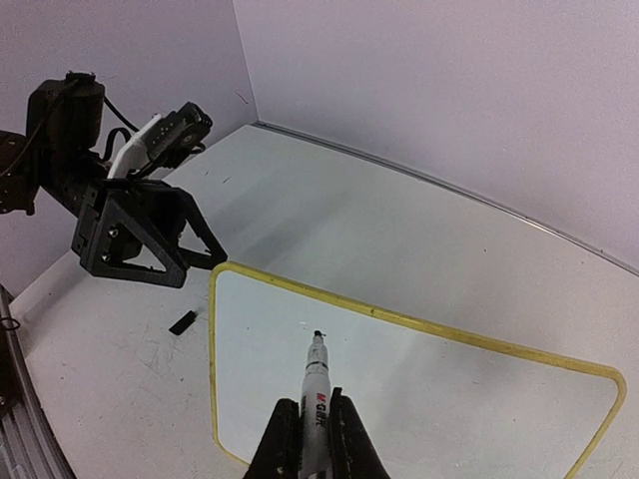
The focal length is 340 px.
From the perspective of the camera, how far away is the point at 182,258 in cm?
23.1

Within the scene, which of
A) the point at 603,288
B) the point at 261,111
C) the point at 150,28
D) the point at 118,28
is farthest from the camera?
the point at 261,111

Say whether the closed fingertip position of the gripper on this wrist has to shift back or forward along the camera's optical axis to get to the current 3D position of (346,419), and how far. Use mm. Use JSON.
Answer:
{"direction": "back", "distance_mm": 18}

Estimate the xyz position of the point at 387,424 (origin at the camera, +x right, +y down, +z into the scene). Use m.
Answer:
(0.050, 0.122, 0.202)

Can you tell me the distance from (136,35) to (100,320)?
54.3 centimetres

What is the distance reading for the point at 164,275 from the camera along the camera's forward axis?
0.746 ft

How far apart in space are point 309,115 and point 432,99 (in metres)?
0.32

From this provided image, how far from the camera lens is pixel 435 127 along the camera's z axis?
55.3cm

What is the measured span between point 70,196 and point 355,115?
55.2 cm

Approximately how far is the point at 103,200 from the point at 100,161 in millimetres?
67

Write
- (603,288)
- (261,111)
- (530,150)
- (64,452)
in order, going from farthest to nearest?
(261,111)
(530,150)
(603,288)
(64,452)

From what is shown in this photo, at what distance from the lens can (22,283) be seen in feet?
1.74

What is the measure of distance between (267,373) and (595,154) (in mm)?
516

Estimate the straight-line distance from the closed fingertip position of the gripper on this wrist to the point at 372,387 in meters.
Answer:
0.12

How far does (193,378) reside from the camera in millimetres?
381

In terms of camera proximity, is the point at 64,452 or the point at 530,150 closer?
the point at 64,452

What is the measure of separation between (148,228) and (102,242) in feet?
0.13

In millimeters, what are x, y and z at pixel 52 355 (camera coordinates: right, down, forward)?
(-410, 182, 416)

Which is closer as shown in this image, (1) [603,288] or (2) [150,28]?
(1) [603,288]

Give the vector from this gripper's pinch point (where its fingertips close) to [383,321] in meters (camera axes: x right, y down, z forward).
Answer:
(0.040, -0.004, 0.100)

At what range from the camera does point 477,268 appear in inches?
17.31

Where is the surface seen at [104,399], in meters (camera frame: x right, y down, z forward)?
(-0.274, 0.210, 0.364)

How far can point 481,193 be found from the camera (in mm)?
565

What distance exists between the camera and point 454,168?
1.892 feet

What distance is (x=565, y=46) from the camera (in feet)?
1.03

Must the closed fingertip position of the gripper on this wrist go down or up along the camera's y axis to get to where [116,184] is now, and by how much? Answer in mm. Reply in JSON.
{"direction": "up", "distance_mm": 95}

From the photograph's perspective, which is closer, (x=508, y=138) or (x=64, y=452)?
(x=64, y=452)
